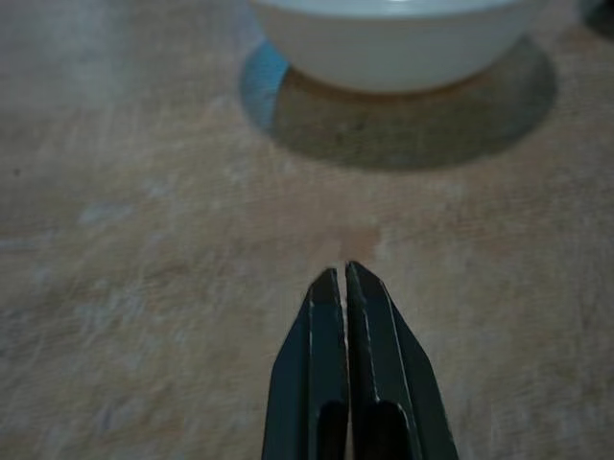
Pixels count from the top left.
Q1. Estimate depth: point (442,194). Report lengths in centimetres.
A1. 14.5 centimetres

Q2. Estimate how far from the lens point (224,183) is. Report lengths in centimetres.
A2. 15.8 centimetres

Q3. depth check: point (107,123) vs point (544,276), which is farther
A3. Point (107,123)

